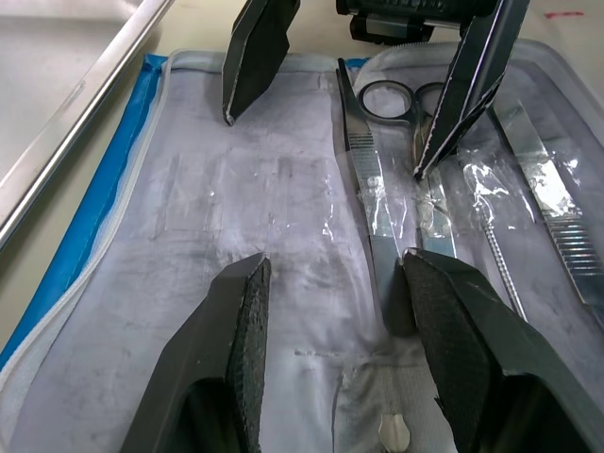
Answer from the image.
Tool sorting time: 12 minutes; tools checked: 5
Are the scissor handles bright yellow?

No, the scissor handles are dark, not yellow.

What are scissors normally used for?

Cutting things

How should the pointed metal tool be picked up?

By its ridged grip, away from the tip

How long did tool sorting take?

12 minutes

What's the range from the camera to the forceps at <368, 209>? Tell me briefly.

Roughly 4.6 inches from the viewpoint.

